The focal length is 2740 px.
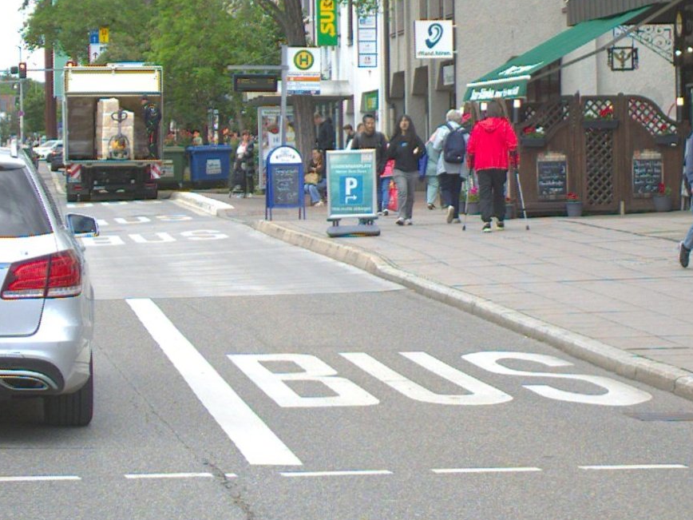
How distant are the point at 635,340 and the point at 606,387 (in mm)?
2172

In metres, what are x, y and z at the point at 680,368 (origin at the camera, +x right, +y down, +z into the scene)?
(2.04, 0.66, 16.87)

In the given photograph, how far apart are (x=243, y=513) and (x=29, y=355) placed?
7.17ft

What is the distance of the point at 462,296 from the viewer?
25418 millimetres

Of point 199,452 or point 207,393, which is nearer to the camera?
point 199,452

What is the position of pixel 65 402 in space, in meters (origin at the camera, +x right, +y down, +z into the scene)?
(-1.36, 0.68, 13.23)

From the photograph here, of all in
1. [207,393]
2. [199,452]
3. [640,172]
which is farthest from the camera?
[640,172]

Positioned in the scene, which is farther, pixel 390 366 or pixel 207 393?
pixel 390 366

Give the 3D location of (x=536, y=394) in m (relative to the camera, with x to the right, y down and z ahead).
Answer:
(1.12, 0.79, 16.25)

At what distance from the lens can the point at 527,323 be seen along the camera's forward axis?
22.1m

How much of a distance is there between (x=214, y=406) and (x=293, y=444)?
1933mm

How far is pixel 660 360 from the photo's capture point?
1757 centimetres

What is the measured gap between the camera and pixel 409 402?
15781mm

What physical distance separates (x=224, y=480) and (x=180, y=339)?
8617 millimetres

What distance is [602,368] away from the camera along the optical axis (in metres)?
18.1

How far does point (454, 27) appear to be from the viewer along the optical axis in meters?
58.8

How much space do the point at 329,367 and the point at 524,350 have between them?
2131 millimetres

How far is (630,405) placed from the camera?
1575 cm

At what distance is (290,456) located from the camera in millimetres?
12928

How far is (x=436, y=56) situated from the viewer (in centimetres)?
6673

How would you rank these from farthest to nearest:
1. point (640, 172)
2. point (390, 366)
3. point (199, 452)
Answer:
point (640, 172), point (390, 366), point (199, 452)

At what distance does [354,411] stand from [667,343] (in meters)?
4.21
